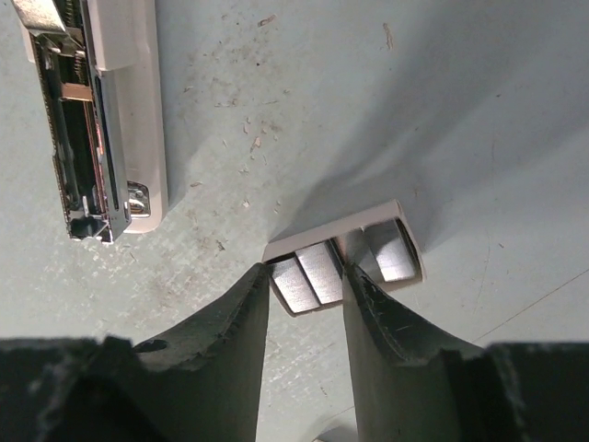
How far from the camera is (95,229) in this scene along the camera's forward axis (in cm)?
12.9

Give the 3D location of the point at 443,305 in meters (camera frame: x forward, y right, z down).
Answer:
(0.166, 0.063, 0.036)

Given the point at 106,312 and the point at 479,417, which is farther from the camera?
the point at 106,312

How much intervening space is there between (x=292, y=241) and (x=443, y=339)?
8.6 centimetres

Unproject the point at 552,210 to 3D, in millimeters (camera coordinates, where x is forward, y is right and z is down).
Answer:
(140, 94, -4)

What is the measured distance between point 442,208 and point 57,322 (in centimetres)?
18.5

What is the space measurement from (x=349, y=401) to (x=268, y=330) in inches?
2.45

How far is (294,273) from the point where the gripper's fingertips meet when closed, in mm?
8

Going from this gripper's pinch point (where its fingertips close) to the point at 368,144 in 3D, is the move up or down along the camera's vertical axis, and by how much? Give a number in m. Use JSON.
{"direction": "up", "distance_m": 0.044}

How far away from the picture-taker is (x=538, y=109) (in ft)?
0.406

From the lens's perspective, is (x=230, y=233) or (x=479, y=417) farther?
(x=230, y=233)

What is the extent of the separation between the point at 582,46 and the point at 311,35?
81mm

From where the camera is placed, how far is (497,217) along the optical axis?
0.144 meters

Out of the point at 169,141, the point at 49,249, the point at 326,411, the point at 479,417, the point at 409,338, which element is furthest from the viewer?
the point at 326,411

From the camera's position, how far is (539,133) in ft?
0.418

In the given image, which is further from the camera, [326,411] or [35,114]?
[326,411]

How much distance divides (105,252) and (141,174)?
0.051 meters

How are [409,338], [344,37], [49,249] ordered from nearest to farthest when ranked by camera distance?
[409,338], [344,37], [49,249]

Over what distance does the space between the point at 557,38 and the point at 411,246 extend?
0.079m

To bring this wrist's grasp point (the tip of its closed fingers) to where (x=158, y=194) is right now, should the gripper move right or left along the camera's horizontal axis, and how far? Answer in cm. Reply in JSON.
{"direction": "left", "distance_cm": 5.2}

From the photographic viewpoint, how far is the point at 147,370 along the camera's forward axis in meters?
0.044

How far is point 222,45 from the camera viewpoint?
0.410 ft

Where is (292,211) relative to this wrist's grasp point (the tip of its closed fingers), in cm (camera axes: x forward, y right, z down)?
(0.2, -0.5, -2.2)

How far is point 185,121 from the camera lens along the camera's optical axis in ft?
0.455

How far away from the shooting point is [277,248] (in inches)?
6.15

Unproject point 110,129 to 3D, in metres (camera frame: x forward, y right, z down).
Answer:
(0.118, -0.054, -0.027)

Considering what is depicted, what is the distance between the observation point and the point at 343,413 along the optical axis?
20.8 cm
